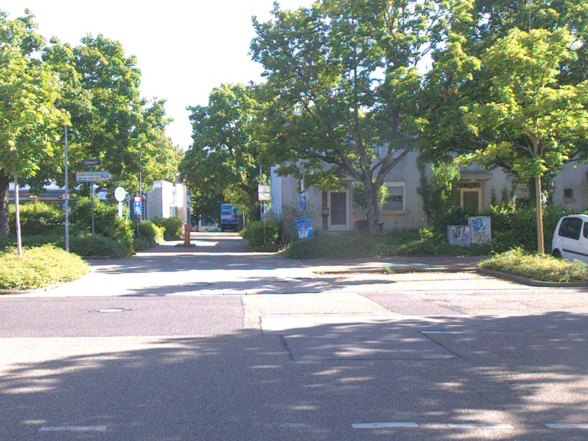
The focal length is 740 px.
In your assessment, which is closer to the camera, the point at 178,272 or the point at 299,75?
the point at 178,272

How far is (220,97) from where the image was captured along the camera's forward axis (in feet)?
193

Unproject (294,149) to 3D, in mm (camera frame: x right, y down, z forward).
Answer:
(17, -2926, 32097)

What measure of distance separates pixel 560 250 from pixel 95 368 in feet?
56.5

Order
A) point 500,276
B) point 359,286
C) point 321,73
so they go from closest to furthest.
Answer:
point 359,286
point 500,276
point 321,73

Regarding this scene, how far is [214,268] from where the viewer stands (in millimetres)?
22460

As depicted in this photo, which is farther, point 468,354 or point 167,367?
point 468,354

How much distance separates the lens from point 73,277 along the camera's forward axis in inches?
757

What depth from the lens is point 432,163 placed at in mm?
37977

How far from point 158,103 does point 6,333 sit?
120ft

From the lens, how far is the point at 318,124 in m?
28.9

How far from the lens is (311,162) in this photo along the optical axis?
32.4 meters

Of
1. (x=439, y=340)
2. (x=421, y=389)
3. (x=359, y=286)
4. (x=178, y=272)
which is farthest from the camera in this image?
(x=178, y=272)

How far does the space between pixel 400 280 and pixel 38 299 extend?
8903 millimetres

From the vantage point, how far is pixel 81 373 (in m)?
7.26

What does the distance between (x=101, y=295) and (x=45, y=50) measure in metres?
11.2

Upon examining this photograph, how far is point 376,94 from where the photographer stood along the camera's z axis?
28.8 metres

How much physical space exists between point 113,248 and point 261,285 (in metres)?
10.8

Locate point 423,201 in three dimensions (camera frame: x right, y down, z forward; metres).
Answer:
(6.58, -0.94, 38.00)

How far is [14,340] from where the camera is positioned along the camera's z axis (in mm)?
9414

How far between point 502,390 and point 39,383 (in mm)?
4271

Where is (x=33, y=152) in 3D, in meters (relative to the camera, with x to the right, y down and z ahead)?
(-6.56, -1.62, 18.36)
